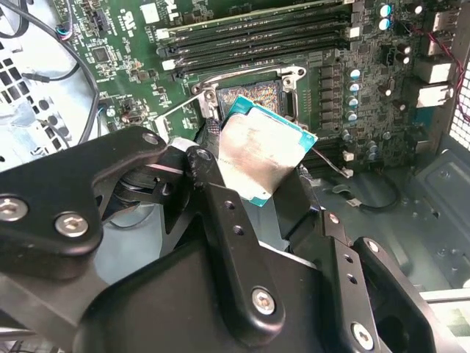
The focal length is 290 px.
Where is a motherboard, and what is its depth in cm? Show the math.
Location: (348, 69)
Edge pixels: (98, 85), (452, 85)
Apparent span = 452 - 98 = 354 px
True span ~ 30.0 cm
Distance = focal length * true span / apparent span = 290 * 30.0 / 354 = 24.6 cm
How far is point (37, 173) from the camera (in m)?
0.07
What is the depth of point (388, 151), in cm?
30.0
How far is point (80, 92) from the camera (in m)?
0.28
